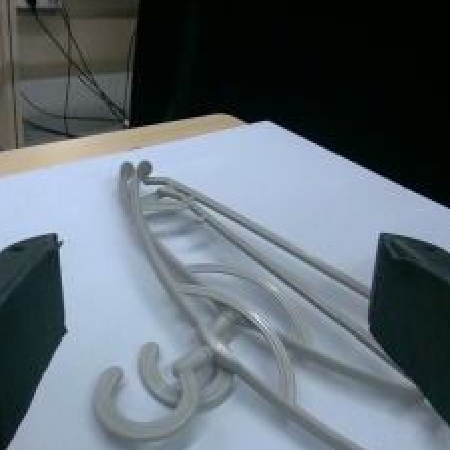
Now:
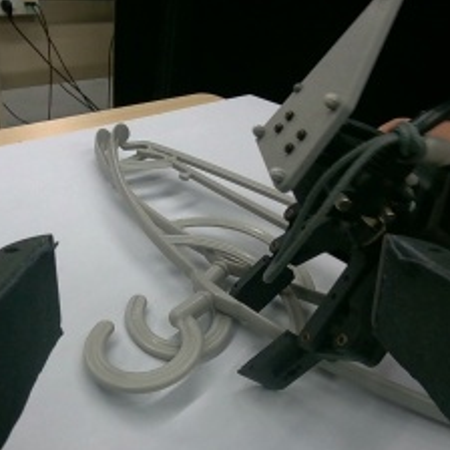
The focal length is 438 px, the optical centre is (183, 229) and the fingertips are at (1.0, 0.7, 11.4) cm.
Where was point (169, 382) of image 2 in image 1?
[172, 433]
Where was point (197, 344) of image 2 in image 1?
[195, 398]
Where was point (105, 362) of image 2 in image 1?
[113, 410]
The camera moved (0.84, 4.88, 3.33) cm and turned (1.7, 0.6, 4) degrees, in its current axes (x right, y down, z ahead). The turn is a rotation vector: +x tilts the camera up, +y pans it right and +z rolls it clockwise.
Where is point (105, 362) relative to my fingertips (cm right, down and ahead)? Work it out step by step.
Same point in image 1: (113, 410)
Lens distortion: small
Corrected for the turn = (113, 410) rotated by (-1.7, -0.6, -4) degrees = (121, 430)
Shift in y = 430 - 362 = 68 px
Pixels from centre = 430 - 229 = 201 px
Depth = (focal length × move down - pixels from centre × move ahead) / shift = (438 × 4.88 - 201 × 3.33) / 68 = (2137.44 - 669.33) / 68 = 1468.11 / 68 = 21.6 cm
Right of the camera = (x - centre x) × depth / focal length = (105 - 183) × 21.6 / 438 = -3.8 cm
Down from the camera = (y - centre y) × depth / focal length = (362 - 229) × 21.6 / 438 = 6.6 cm
From the fingertips = (right, down, depth) - fingertips = (-3.8, 6.6, 21.6) - (1.0, 0.7, 11.4) = (-4.8, 5.9, 10.2) cm
Is that point where the fingertips would close? no
